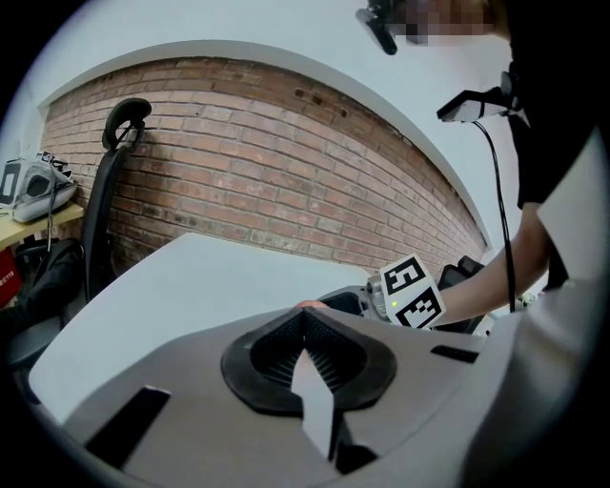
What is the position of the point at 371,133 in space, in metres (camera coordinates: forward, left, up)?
(0.512, -0.298, 0.478)

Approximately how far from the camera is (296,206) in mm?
550

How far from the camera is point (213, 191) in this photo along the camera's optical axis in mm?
457

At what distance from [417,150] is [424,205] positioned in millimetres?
328

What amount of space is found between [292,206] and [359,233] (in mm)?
346

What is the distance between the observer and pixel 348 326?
0.079 m

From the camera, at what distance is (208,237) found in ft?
1.611

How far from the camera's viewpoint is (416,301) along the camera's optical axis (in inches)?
5.08

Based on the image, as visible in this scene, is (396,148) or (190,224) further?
(396,148)

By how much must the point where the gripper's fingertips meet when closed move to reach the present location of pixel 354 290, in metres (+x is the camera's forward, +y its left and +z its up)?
(0.136, -0.083, -0.034)

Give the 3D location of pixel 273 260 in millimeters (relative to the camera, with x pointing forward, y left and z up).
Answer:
(508, 109, -67)

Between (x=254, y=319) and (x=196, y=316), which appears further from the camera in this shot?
(x=196, y=316)

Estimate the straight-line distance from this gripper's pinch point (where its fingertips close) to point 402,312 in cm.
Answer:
10.7

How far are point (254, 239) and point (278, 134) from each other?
407 millimetres

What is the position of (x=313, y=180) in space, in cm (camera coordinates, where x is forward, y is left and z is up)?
(53.2, -3.7, 23.9)

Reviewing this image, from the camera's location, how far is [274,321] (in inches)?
3.38

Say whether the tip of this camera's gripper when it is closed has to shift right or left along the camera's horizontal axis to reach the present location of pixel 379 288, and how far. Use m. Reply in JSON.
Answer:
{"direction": "right", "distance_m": 0.102}

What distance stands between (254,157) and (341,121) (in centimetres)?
37.8

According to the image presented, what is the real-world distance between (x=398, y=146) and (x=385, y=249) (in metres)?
0.542

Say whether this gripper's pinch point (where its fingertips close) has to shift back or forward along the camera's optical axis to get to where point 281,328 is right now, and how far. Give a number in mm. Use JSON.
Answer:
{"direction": "back", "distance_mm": 29}

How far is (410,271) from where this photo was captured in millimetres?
159

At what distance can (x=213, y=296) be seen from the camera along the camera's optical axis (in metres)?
0.256

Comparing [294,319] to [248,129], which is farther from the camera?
[248,129]

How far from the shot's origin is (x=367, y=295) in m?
0.210

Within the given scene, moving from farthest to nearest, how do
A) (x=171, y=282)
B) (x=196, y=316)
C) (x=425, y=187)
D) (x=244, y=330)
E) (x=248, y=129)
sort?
(x=425, y=187) > (x=248, y=129) > (x=171, y=282) > (x=196, y=316) > (x=244, y=330)

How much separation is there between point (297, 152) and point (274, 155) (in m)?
0.089

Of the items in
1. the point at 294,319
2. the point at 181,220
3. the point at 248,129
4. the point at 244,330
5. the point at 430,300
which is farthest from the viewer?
the point at 181,220
